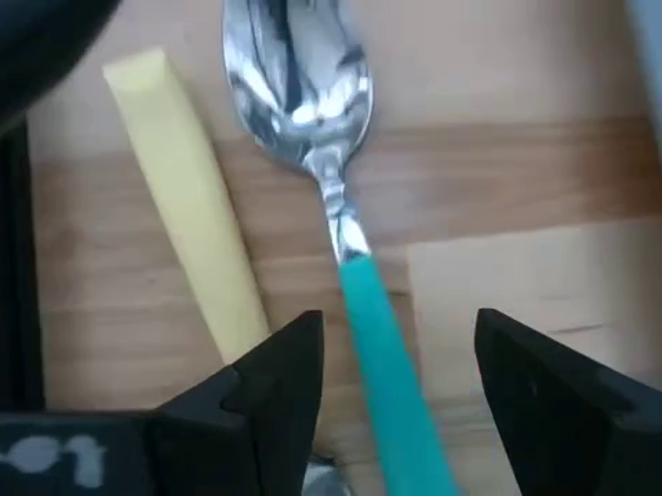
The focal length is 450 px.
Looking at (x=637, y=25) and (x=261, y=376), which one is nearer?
(x=261, y=376)

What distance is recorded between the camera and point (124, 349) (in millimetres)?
131

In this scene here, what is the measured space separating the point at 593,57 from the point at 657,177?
1.66 inches

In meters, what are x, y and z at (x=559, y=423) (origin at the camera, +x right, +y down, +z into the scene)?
(0.036, 0.028, 0.068)

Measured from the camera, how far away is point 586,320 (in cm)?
12.5

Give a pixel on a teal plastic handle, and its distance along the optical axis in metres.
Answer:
(349, 267), 0.123 metres

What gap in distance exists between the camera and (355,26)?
0.455 ft

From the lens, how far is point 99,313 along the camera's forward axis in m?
0.132

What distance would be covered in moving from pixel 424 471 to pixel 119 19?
160 mm

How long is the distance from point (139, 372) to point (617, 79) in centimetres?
16.8

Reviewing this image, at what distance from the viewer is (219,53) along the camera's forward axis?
0.139 m

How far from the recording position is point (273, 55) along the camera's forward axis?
0.129 metres

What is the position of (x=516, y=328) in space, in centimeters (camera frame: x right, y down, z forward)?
(3.9, 1.7, 9.0)

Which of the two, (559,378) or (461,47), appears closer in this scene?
(559,378)

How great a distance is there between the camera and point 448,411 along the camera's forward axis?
0.125 meters

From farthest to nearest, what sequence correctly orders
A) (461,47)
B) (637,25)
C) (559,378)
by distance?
(461,47), (637,25), (559,378)

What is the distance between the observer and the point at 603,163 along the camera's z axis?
5.12 inches

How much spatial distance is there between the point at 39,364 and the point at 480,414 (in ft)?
0.411

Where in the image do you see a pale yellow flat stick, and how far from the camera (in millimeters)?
(188, 207), 126 millimeters
